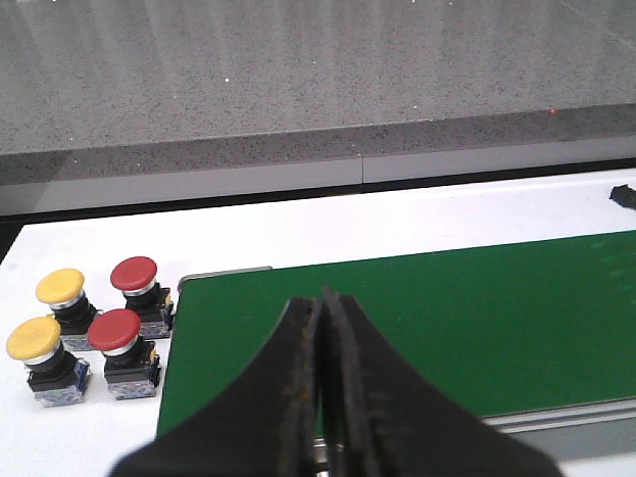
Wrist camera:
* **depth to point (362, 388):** 0.074 m
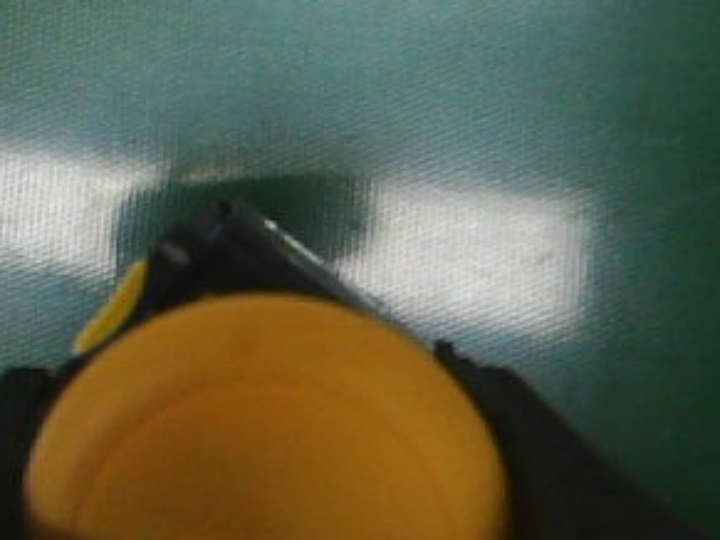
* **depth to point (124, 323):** 0.139 m
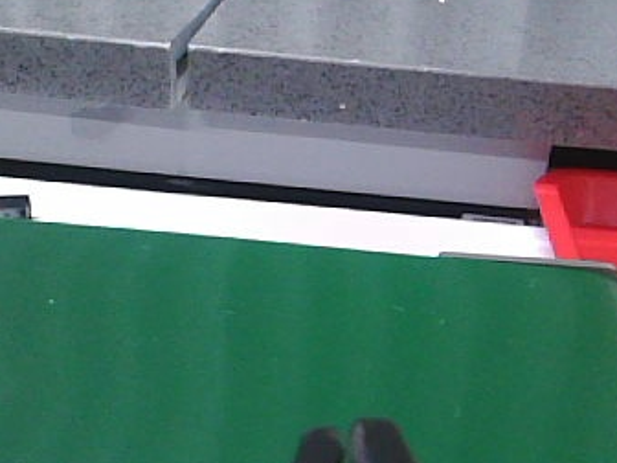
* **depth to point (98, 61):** 0.524 m
